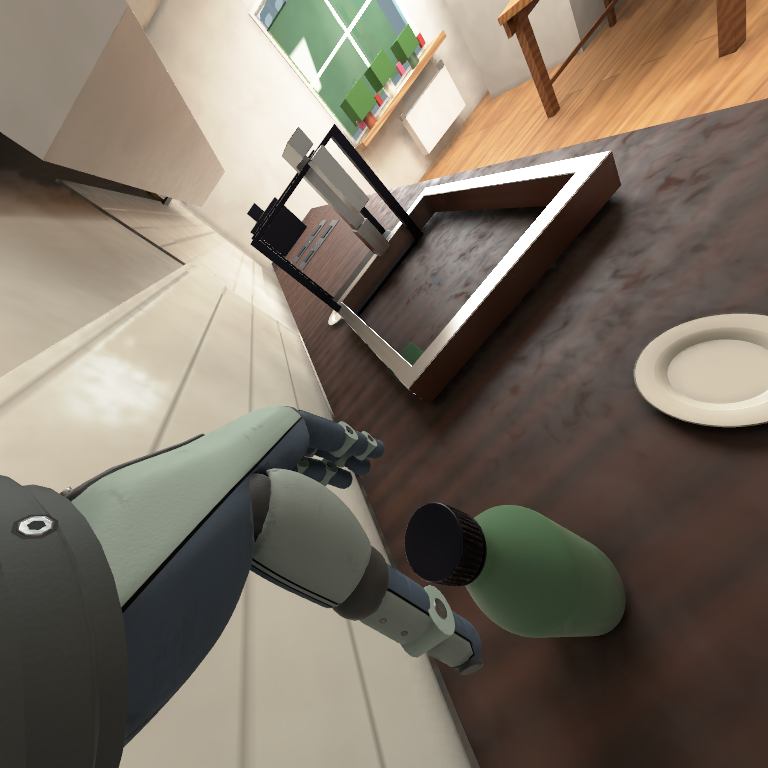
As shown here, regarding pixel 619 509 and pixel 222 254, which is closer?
pixel 619 509

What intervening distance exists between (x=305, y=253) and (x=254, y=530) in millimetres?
2194

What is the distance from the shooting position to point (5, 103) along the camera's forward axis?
56.9 centimetres

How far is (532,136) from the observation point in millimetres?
2436

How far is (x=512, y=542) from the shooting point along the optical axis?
0.520 feet

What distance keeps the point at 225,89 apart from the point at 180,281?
3.58 m

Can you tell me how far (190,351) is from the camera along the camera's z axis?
486 mm

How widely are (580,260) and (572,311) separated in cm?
8.9

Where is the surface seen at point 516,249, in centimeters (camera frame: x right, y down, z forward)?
(18.8, -19.1, 41.8)

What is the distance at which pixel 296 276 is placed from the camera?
727 millimetres

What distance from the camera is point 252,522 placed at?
0.07 metres

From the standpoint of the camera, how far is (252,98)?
3001 millimetres

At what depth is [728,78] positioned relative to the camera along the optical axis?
1.42 metres

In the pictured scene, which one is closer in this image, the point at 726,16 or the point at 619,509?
the point at 619,509

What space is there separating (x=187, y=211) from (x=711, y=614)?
3745mm

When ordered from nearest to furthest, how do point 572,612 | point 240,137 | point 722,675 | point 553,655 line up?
point 572,612 < point 722,675 < point 553,655 < point 240,137

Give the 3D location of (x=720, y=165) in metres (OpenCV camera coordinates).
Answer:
(0.389, -0.253, 0.341)

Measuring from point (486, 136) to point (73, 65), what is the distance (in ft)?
11.81

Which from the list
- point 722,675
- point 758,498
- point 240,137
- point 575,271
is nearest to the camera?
point 722,675

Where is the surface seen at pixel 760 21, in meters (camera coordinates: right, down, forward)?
(1.854, -1.785, 1.451)

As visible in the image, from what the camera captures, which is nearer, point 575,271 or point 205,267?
point 575,271

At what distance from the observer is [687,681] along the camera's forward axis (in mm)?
194

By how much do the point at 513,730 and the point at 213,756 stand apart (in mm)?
228
